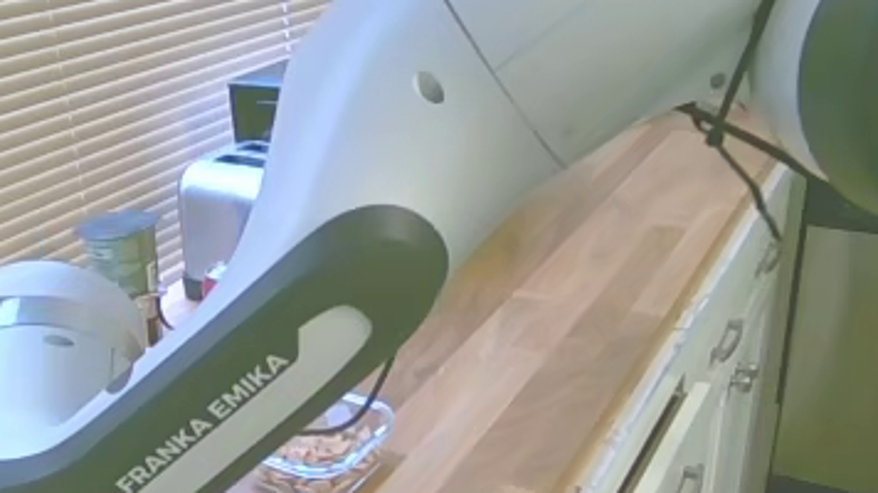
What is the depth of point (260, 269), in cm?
34.1
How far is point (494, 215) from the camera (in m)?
0.367
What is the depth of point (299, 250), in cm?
33.5
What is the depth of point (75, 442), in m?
0.360
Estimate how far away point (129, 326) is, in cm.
46.7
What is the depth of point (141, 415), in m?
0.348
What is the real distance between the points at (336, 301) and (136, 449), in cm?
9.1
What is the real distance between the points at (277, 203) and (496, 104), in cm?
8.4
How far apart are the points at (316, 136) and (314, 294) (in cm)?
5.7
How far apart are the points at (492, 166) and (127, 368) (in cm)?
19.9
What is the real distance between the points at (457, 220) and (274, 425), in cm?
10.2
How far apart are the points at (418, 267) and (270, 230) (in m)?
0.054
